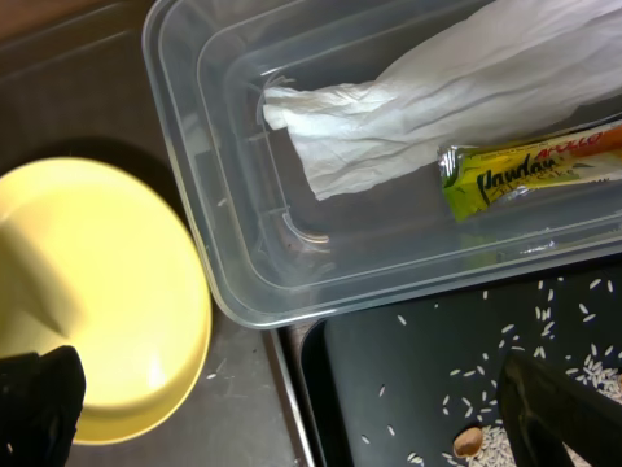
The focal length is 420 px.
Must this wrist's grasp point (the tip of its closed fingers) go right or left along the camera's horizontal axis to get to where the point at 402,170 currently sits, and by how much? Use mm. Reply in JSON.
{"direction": "right", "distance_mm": 57}

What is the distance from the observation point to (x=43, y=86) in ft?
0.87

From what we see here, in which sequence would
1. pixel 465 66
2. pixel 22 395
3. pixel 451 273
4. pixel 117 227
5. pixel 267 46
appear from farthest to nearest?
pixel 117 227 > pixel 267 46 > pixel 465 66 > pixel 451 273 > pixel 22 395

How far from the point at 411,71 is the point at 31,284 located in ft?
0.92

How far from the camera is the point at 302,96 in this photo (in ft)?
0.75

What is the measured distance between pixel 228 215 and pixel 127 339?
5.90 inches

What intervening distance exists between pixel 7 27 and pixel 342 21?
0.727ft

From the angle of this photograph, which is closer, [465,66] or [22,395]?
[22,395]

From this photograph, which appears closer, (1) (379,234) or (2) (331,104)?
(2) (331,104)

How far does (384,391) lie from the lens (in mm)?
266

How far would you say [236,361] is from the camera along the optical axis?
27.2cm

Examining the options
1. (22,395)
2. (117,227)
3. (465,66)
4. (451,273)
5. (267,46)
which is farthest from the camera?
(117,227)

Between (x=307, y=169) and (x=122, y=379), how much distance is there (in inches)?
7.57

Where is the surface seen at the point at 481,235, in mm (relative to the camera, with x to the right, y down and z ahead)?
(93, 1, 237)

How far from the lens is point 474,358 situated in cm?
25.7

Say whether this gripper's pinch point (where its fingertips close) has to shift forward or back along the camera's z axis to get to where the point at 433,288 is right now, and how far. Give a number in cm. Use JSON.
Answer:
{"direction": "forward", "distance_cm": 6.1}

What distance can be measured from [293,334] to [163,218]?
111 millimetres

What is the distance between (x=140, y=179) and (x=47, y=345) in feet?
0.45

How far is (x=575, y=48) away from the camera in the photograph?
0.22 m

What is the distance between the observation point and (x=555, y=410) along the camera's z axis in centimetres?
7.8

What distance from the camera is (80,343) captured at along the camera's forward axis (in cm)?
28.2

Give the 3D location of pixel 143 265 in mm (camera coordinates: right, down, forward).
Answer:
(-111, 21, 271)

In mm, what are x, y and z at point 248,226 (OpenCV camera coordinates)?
(-37, -4, 245)

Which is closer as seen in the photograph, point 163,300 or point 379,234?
point 379,234

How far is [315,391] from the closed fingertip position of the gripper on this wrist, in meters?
0.19

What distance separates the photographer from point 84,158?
26.8 centimetres

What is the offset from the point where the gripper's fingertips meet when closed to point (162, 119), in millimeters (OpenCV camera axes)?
(-51, -78, 64)
